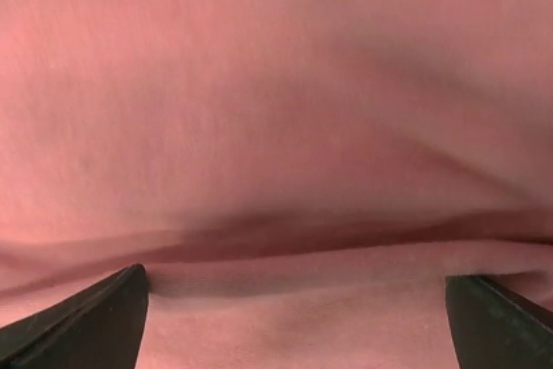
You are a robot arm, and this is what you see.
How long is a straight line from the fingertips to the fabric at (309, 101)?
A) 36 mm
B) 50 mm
B
